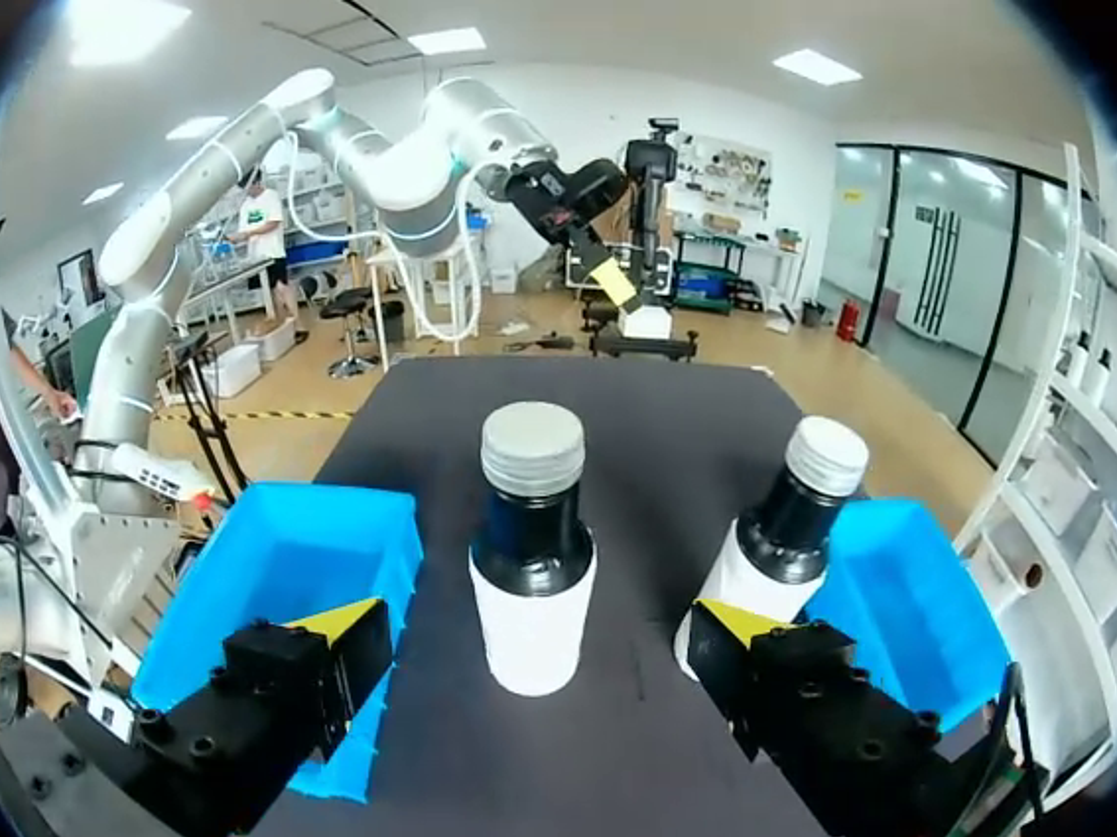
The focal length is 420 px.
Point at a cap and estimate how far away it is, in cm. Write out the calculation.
Location: (530, 438)
Opposite edges: (481, 450), (584, 450)
Size in the image = 584 - 481 = 103 px
Physical size ~ 3.7 cm
Depth = focal length * physical size / size in the image = 420 * 3.7 / 103 = 15.1 cm
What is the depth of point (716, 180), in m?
3.480
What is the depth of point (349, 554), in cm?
32.9
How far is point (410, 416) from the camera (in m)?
0.534
